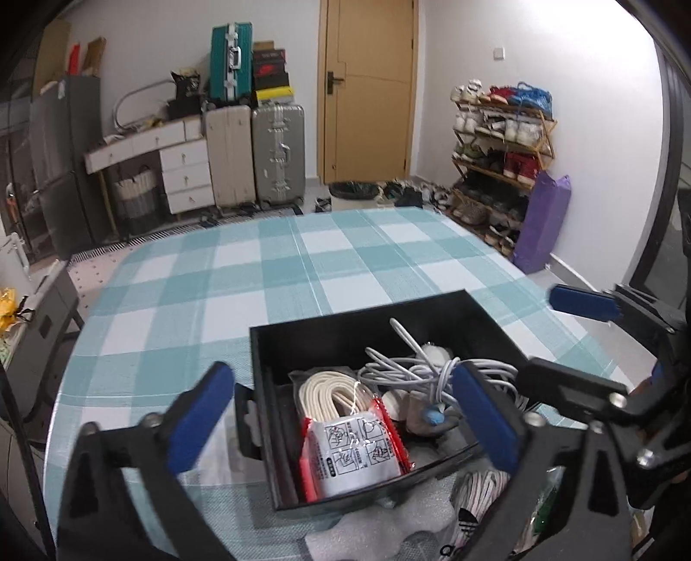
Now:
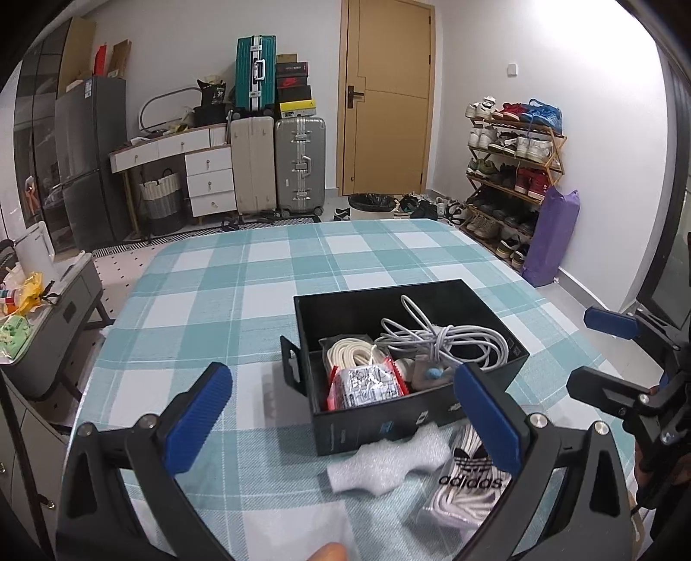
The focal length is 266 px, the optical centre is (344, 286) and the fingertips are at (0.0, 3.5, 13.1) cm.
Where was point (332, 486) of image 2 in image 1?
[314, 558]
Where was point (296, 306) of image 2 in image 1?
[254, 339]
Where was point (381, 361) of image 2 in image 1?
[368, 405]
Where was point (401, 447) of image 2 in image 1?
[395, 512]
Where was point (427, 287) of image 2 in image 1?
[423, 303]
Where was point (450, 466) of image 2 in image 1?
[454, 530]
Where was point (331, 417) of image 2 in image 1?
[300, 509]
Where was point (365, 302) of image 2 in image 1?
[345, 324]
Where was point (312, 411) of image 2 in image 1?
[273, 501]
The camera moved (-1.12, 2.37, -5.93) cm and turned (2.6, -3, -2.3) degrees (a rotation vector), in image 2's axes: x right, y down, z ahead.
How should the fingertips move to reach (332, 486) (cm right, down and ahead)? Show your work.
In image 1: (314, 558)
Lens distortion: too large to triangulate
Estimated depth ~ 14.0 cm
Right of the camera ~ -0.8 cm
Down from the camera ~ 13.3 cm
Offset = (right, down, depth) - fingertips = (-0.8, 13.3, 14.0) - (0.0, 3.5, 13.1) = (-0.8, 9.8, 0.9) cm
Is that point where the fingertips would close? no
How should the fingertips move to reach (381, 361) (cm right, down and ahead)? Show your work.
In image 1: (368, 405)
Lens distortion: small
With the camera's turn undone = (368, 405) rotated by (-2.6, 3, 2.3) degrees = (378, 422)
Parallax in y = 422 - 361 = 61 px
Pixels from centre = 422 - 286 = 136 px
Depth = (focal length * move down - pixels from centre * move ahead) / parallax = (266 * 2.37 - 136 * (-5.93)) / 61 = (630.42 - (-806.48)) / 61 = 1436.9 / 61 = 23.6 cm
Right of the camera ~ 3.5 cm
Down from the camera ~ 6.9 cm
Offset = (right, down, depth) - fingertips = (3.5, 6.9, 23.6) - (0.0, 3.5, 13.1) = (3.5, 3.4, 10.5) cm
Is that point where the fingertips would close? no
